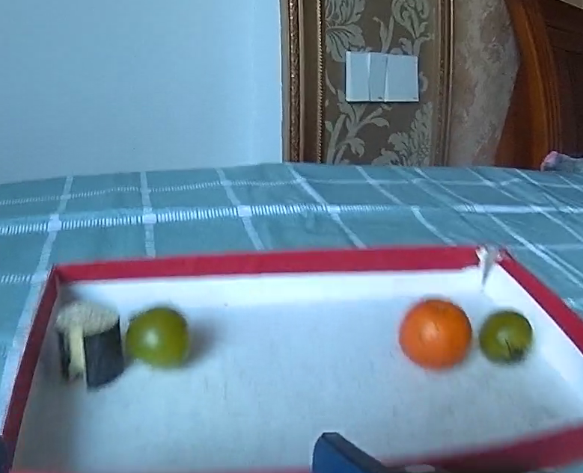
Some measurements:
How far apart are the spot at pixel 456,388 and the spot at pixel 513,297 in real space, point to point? Approximately 11.1cm
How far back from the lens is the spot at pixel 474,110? Approximately 121.3cm
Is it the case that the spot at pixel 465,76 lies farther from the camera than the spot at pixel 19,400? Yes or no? Yes
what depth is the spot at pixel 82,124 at Approximately 80.7cm
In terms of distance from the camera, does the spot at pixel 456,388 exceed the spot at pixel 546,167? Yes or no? No
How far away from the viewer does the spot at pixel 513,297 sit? Approximately 37.5cm
